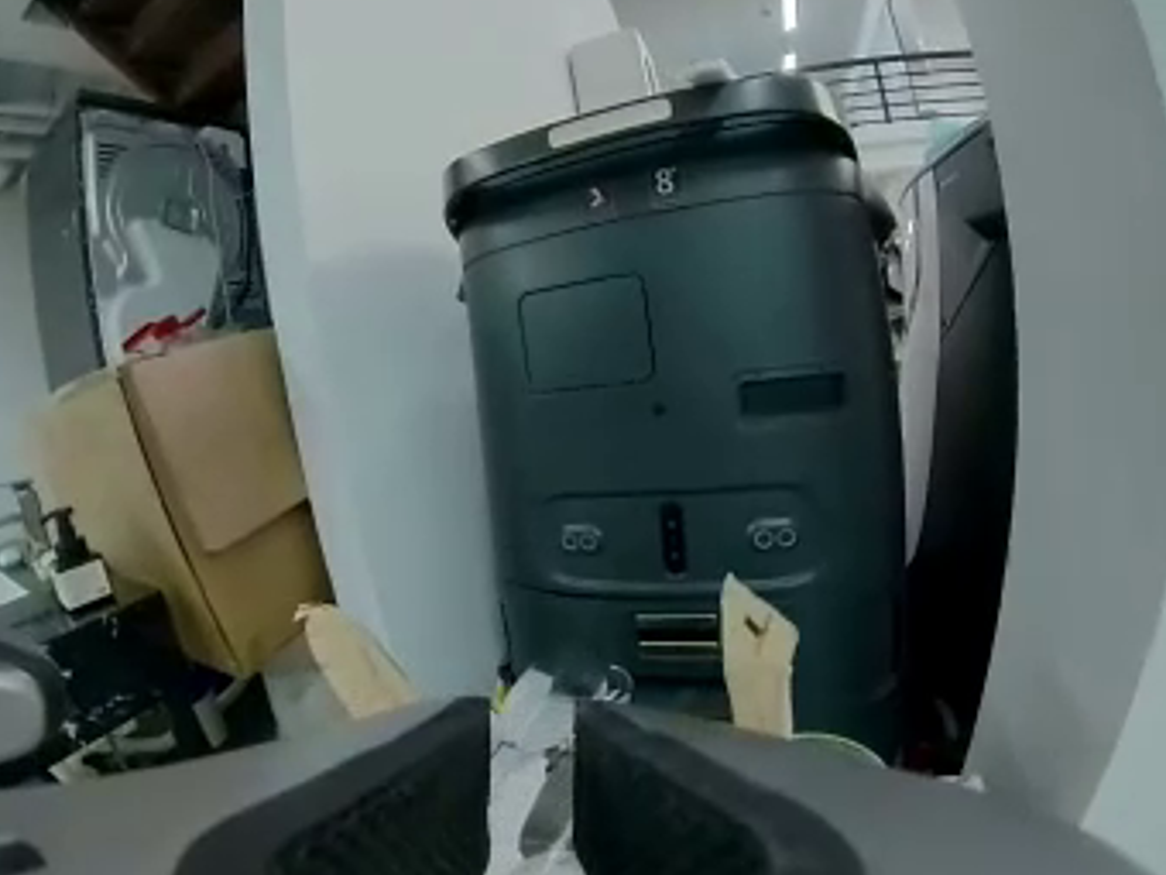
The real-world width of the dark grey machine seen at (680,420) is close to 51.3 cm.
